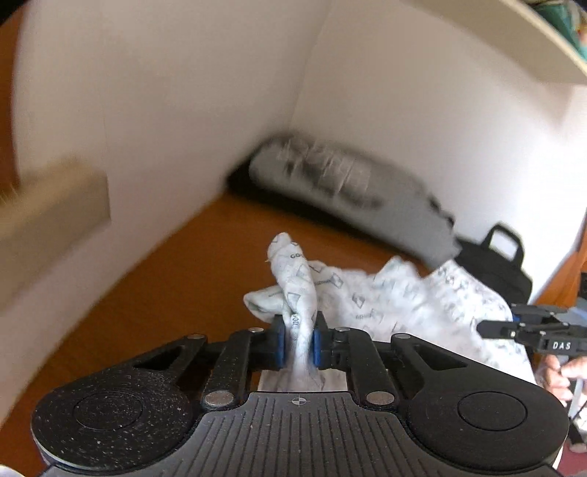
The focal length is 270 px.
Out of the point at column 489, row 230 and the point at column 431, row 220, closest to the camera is the point at column 431, row 220.
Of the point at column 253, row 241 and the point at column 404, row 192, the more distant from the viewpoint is the point at column 404, row 192.
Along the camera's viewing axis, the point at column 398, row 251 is 354 millimeters out.
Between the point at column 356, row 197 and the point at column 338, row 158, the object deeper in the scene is the point at column 338, row 158.
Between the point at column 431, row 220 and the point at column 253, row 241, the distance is 263 millimeters.
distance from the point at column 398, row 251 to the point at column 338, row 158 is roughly 199 millimeters
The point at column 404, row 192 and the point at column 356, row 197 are 98 millimeters apart.
